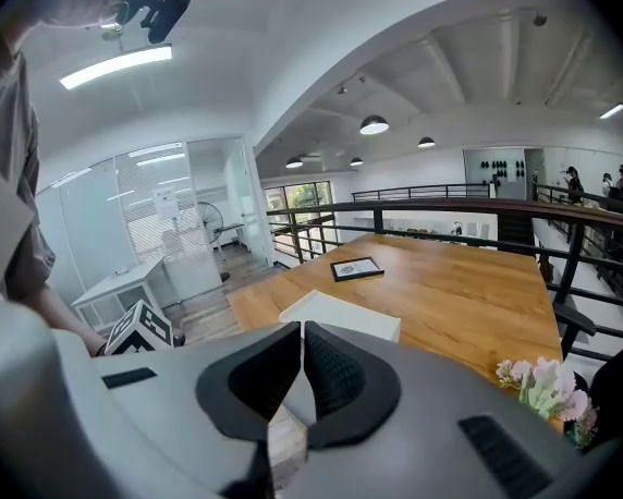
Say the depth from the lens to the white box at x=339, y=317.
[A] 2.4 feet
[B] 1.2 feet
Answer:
[B]
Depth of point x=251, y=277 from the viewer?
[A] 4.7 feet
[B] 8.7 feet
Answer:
[B]
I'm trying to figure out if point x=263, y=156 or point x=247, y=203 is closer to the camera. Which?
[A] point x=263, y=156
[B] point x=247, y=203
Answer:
[B]
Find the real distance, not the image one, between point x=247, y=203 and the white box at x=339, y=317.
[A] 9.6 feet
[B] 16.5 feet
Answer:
[A]
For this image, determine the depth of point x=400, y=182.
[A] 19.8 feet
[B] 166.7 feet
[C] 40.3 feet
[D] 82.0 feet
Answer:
[A]
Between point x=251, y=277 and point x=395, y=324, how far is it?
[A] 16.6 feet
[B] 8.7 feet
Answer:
[B]
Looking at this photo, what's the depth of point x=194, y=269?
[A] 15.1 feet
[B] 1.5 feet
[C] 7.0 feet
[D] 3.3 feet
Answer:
[C]
